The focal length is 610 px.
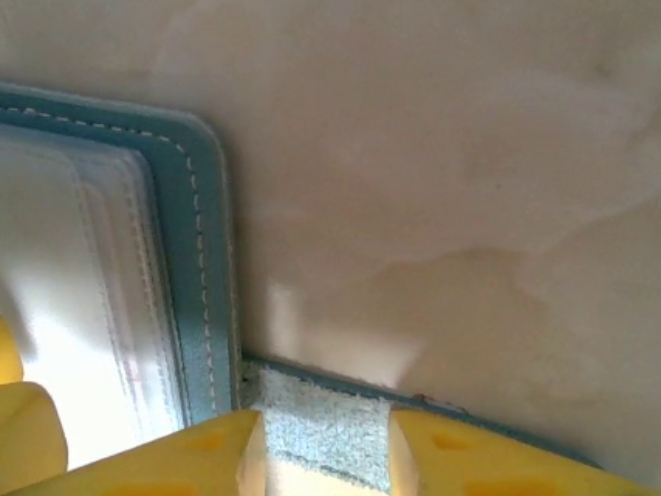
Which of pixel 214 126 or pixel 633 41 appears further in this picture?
pixel 214 126

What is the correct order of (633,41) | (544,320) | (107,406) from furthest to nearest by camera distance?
(107,406) → (544,320) → (633,41)

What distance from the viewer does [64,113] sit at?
82 mm

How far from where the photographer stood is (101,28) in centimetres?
7.6

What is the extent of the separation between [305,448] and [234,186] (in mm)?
50

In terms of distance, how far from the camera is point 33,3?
77 millimetres

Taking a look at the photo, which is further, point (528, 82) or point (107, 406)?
point (107, 406)

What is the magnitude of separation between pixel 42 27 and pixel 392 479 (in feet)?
0.26

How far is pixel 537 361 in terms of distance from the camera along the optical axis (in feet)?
0.26

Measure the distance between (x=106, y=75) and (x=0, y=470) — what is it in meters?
0.05

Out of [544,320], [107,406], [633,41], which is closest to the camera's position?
[633,41]

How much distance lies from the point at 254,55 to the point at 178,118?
0.01m

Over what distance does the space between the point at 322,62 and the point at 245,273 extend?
0.04 meters

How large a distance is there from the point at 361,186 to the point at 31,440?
5.3 cm

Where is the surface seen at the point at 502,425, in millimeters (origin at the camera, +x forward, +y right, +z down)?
(87, 24, 25)

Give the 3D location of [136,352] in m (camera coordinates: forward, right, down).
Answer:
(0.099, -0.031, 0.017)

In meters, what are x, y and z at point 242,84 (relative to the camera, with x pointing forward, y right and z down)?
(0.073, -0.011, -0.020)

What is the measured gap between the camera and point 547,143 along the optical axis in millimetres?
64

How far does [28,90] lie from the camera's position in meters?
0.08

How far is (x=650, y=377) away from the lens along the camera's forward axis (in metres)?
0.07

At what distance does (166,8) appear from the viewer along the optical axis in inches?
2.79

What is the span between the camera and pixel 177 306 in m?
0.09

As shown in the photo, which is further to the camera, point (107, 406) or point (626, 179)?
point (107, 406)
